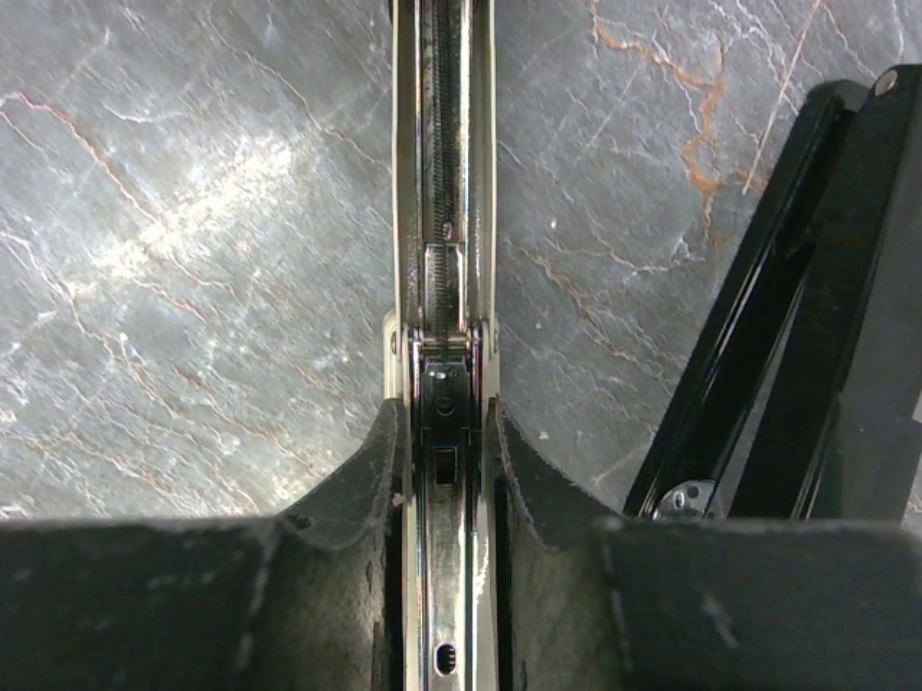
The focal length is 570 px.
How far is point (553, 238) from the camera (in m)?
0.160
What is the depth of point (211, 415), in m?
0.161
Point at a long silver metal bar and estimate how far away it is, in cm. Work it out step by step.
Position in the image: (442, 351)
Edge pixels: (391, 346), (494, 344)
Size in the image = sqrt((494 - 391)^2 + (346 - 344)^2) = 103 px
Actual size ≈ 2.5 cm
Depth = focal length * actual size / size in the image = 570 * 2.5 / 103 = 13.8 cm
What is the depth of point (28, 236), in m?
0.147
